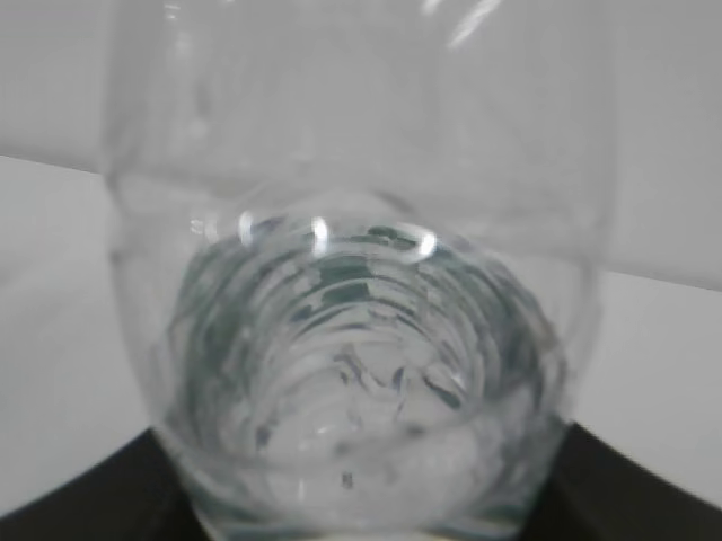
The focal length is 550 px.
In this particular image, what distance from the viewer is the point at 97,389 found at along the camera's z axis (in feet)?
1.123

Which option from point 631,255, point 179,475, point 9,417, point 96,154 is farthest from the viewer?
point 96,154

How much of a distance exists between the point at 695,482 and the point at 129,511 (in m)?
0.308

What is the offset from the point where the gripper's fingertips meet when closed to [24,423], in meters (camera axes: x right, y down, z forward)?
(-0.191, 0.073, 0.195)

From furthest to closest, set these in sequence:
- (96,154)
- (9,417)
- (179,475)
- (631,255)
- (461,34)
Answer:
(96,154) → (631,255) → (461,34) → (9,417) → (179,475)

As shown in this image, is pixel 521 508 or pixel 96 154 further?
pixel 96 154

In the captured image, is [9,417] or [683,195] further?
[683,195]

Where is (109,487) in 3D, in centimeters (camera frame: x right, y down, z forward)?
(-3.2, 3.0, 6.9)

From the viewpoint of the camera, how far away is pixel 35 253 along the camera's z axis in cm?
49.6

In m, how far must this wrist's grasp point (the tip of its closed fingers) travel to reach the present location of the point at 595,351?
0.307

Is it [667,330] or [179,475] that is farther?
[667,330]

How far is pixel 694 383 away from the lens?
352 mm

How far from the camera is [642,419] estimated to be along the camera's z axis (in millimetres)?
324

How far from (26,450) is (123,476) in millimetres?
283

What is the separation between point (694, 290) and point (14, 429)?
487 millimetres

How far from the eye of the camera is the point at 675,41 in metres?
0.396

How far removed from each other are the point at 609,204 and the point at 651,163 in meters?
0.046

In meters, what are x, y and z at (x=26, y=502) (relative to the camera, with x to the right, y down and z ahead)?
(-0.164, 0.122, 0.270)

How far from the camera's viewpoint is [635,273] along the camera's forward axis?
0.497 metres

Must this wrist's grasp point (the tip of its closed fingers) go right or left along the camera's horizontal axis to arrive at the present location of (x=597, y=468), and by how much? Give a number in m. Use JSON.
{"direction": "right", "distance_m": 0.032}

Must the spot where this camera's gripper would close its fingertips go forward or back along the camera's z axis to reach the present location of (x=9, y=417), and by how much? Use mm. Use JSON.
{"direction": "forward", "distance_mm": 199}

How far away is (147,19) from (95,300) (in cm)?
22.7

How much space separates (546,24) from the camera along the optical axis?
0.385m

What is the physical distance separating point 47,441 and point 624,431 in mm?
320

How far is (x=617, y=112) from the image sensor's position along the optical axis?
43.3cm

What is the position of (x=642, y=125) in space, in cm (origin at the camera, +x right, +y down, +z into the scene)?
(21.5, -9.6, 43.2)

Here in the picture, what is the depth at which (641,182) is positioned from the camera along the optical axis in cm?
45.4
